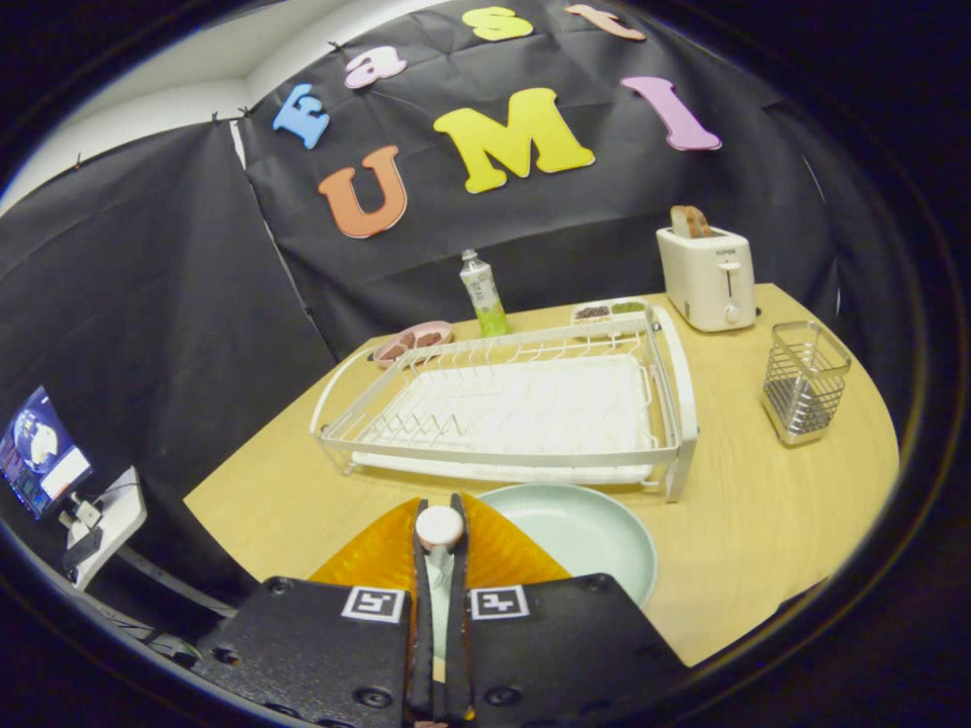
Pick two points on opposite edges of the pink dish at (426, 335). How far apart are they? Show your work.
Actual size: about 21.1 cm
Edge pixels: (374, 357), (450, 325)
Apparent size = sqrt((450 - 374)^2 + (357 - 325)^2) = 82 px
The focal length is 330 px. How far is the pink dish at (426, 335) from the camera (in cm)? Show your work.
Distance = focal length * actual size / apparent size = 330 * 21.1 / 82 = 84.9 cm
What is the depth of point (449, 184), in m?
0.69
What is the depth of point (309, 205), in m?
0.86
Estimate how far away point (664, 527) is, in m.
0.19
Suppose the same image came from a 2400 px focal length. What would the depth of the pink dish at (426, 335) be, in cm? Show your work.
Distance = focal length * actual size / apparent size = 2400 * 21.1 / 82 = 617.6 cm
